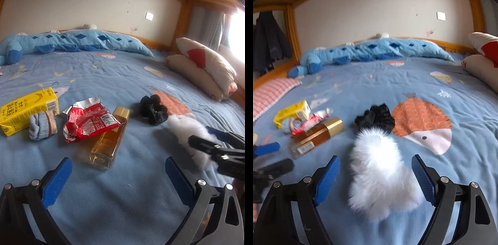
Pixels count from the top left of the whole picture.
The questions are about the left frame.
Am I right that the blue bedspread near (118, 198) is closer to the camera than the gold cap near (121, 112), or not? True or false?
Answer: True
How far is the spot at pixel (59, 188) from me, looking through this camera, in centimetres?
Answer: 7.4 centimetres
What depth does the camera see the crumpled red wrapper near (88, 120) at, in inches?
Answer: 7.0 inches
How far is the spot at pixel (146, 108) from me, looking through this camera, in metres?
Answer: 0.237 metres
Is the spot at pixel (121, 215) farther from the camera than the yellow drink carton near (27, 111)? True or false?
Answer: False
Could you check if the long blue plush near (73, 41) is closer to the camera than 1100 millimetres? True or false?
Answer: True
